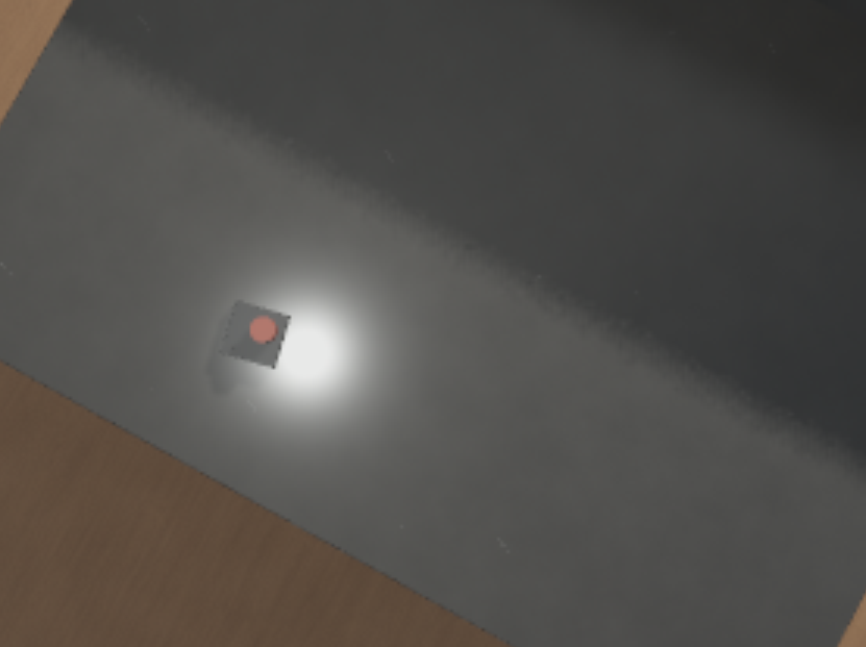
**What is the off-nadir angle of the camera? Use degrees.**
5 degrees

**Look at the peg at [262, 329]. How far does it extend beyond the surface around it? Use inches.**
1.1 inches

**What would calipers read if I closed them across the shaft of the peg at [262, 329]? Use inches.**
1.1 inches

